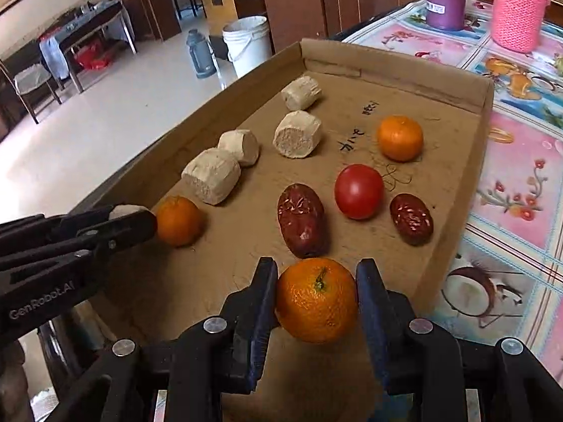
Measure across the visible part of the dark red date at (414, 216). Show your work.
Actual span ~ 2.1 cm
Edge pixels: (395, 226), (428, 210)
Apparent span = sqrt((428 - 395)**2 + (226 - 210)**2) = 37 px
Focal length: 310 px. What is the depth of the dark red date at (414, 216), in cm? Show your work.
Depth = focal length * actual span / apparent span = 310 * 2.1 / 37 = 17.6 cm
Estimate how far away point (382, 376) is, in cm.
6.6
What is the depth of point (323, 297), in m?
0.113
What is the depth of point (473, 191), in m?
0.147
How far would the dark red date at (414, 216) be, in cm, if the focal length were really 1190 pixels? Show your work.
Depth = focal length * actual span / apparent span = 1190 * 2.1 / 37 = 67.5 cm
